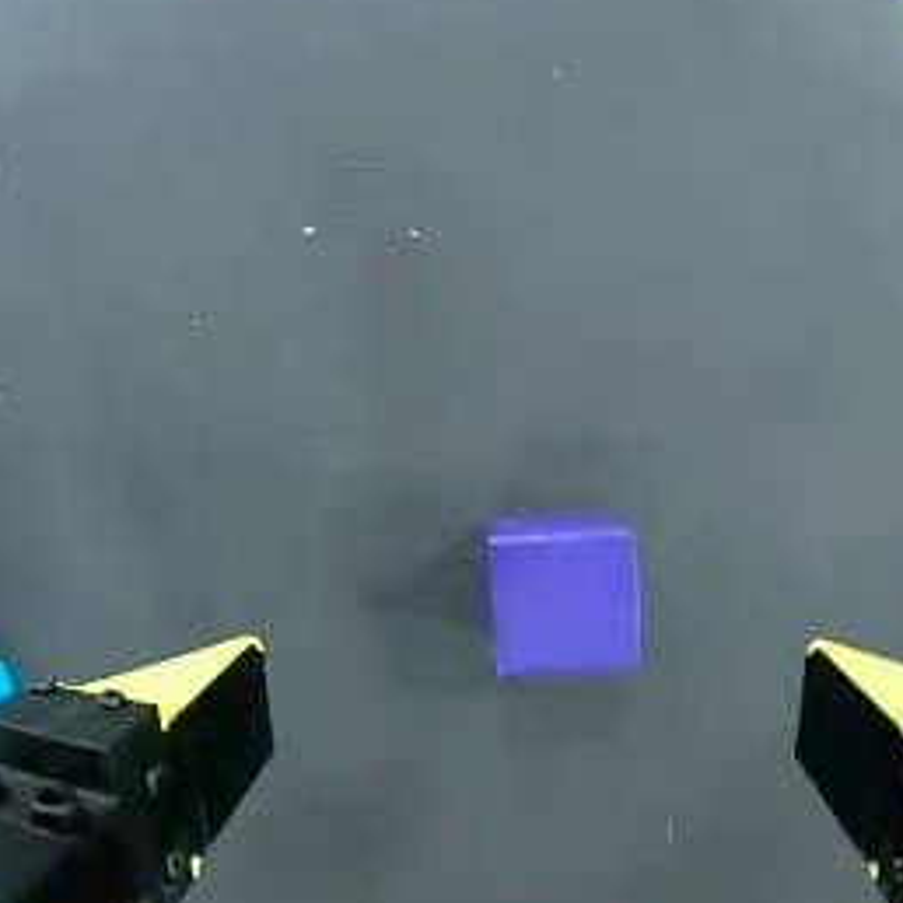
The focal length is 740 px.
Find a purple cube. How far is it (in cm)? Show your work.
Location: (568, 596)
Endpoints: (488, 596), (642, 596)
Apparent size = 642 - 488 = 154 px
Real size ≈ 3.1 cm
Distance = focal length * real size / apparent size = 740 * 3.1 / 154 = 14.9 cm
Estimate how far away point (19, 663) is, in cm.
16.4
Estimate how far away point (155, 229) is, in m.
0.174
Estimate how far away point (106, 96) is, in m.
0.176
